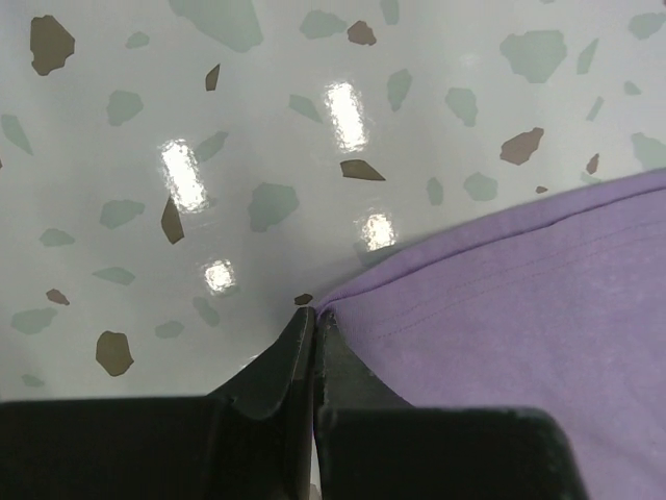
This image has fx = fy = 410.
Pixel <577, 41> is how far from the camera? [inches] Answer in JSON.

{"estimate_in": 6.5}

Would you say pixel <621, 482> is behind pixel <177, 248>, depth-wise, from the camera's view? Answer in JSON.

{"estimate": true}

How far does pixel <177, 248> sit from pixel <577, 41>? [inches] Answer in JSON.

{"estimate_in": 7.2}

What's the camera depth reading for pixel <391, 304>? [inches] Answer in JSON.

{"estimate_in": 6.7}

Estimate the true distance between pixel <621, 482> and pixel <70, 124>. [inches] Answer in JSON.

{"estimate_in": 11.6}

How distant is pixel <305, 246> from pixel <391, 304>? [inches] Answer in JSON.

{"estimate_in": 1.7}

